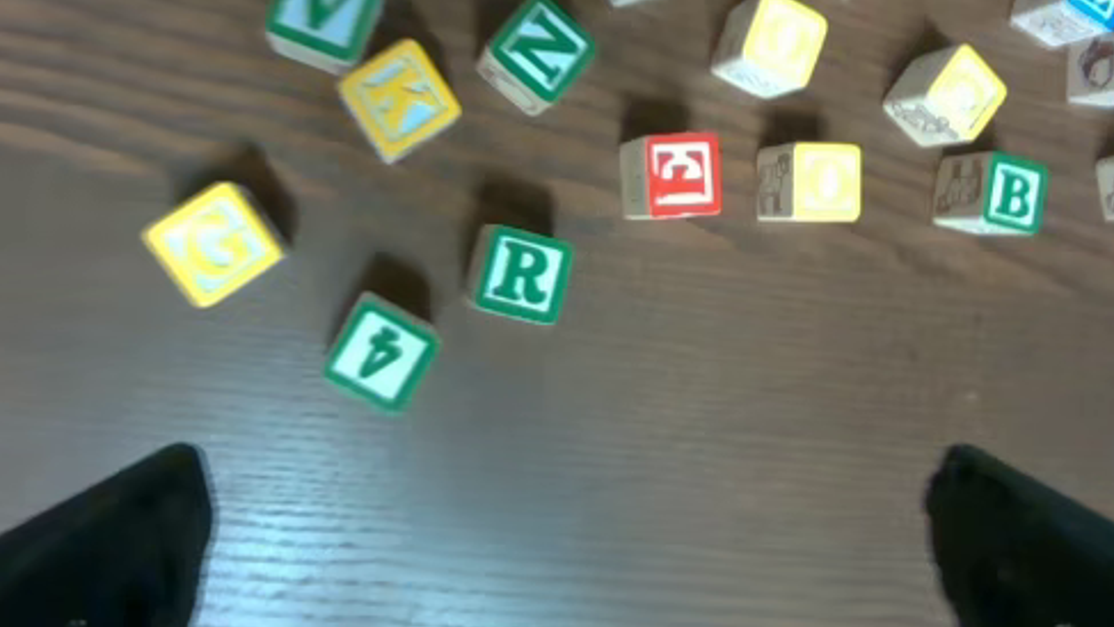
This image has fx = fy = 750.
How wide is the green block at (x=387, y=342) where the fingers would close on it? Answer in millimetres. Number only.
30
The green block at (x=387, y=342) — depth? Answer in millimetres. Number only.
247
